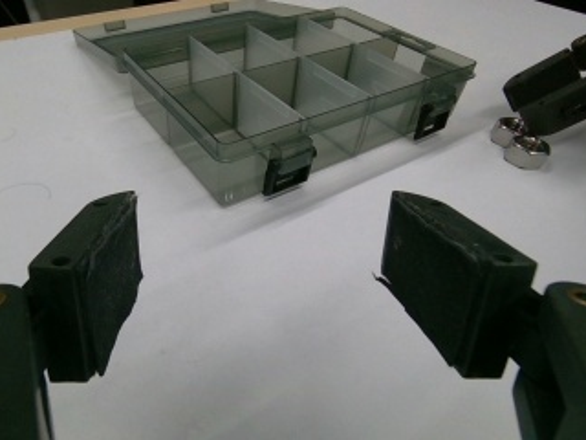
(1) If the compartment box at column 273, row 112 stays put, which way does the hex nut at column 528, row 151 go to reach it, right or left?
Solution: left
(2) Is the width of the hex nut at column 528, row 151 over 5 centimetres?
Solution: No.
